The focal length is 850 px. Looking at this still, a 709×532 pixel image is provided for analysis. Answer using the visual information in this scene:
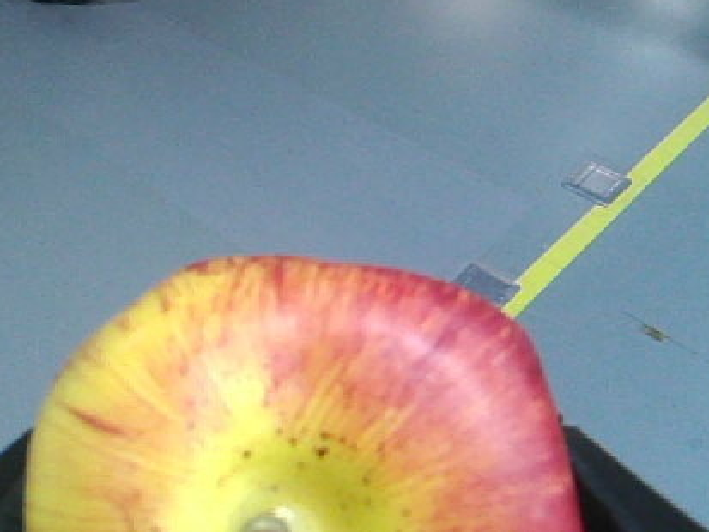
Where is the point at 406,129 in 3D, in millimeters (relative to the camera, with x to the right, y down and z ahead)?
(124, -333, 2076)

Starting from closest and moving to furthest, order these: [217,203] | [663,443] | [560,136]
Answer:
[663,443]
[217,203]
[560,136]

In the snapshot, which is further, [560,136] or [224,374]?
[560,136]

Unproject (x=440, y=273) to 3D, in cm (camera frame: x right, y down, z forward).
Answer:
(17.4, 1.6, 173.4)

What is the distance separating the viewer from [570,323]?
163.9 cm

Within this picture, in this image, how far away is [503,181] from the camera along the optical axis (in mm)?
1935

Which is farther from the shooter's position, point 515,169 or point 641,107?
point 641,107

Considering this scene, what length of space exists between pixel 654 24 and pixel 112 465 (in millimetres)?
2544

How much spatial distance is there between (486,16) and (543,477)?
248.2cm

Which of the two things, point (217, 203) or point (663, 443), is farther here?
point (217, 203)

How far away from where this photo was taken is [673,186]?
6.284 feet

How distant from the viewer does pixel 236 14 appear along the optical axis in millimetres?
2468

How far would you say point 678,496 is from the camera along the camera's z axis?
135.7 centimetres

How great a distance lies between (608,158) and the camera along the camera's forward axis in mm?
1985

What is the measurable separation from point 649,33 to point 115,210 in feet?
4.953

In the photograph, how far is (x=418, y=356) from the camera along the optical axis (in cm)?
9.9

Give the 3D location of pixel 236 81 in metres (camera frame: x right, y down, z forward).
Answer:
(-0.314, -0.488, 2.226)

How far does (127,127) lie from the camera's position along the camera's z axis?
2.089m

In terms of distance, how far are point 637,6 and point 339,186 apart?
1141 mm

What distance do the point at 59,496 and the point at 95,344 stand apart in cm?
1.9

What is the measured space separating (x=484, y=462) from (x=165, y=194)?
74.07 inches

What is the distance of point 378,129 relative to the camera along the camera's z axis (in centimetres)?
207.8

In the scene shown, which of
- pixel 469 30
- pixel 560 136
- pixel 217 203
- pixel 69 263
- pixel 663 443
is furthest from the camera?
pixel 469 30
